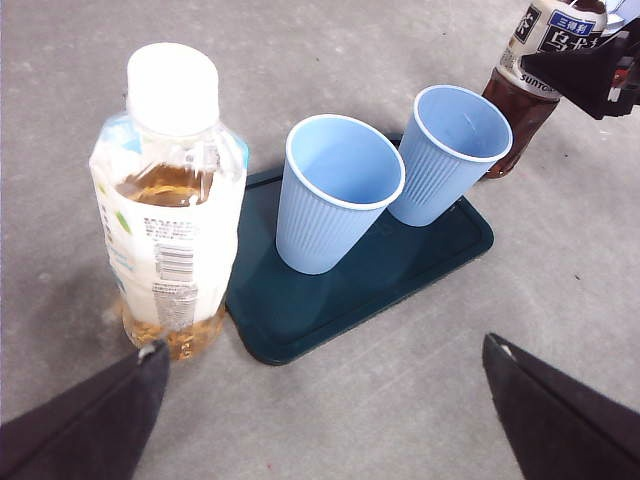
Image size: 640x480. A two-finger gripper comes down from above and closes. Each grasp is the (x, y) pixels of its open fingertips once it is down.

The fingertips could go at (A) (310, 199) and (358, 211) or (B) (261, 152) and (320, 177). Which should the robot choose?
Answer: B

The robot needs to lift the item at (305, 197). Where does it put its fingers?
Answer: [[270, 192], [395, 218]]

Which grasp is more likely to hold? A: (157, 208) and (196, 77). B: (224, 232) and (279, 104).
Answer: A

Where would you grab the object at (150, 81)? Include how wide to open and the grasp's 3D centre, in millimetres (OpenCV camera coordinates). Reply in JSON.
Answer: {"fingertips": [[54, 126], [269, 171]], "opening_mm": 80, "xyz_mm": [-62, -35, 176]}

